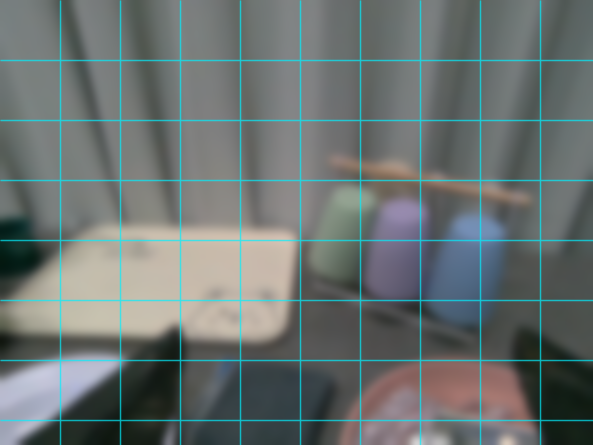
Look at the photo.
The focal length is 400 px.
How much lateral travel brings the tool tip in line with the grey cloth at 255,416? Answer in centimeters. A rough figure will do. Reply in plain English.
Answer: Roughly 6 centimetres left for the grey cloth at 255,416.
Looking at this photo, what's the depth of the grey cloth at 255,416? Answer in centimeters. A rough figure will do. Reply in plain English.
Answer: It's 38 centimetres away.
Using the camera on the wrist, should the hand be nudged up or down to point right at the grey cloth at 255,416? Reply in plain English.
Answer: Direction: down.
